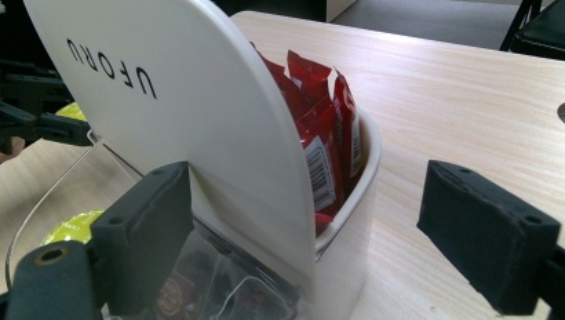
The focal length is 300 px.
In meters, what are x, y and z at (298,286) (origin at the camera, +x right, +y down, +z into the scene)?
(0.005, 0.043, 0.101)

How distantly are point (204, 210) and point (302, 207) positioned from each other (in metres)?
0.05

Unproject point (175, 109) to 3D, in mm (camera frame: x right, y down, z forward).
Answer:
(-28, -13, 78)

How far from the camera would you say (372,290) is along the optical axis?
8.25 inches

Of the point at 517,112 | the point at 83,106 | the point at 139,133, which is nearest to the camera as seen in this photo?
the point at 139,133

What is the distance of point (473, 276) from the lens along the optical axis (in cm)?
7.6

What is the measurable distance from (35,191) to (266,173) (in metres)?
0.40

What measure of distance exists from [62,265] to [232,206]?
0.181ft

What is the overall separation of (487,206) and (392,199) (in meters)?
0.19

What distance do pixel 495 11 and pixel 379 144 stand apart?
66.37 inches

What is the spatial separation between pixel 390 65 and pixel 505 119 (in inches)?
5.68

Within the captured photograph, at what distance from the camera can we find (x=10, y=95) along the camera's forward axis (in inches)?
10.51

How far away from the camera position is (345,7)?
166.2 centimetres

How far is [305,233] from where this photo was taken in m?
0.08

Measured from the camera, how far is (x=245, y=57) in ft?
0.20

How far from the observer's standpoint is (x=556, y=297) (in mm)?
61

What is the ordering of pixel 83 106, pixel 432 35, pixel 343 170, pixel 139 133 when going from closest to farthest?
1. pixel 139 133
2. pixel 343 170
3. pixel 83 106
4. pixel 432 35

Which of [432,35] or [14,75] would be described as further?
[432,35]

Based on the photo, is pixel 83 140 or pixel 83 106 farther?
pixel 83 140

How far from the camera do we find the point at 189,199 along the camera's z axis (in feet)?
0.30

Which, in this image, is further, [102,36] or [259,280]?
[259,280]

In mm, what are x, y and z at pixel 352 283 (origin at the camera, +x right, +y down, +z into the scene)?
(38, 68, 165)

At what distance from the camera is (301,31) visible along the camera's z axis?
0.49m
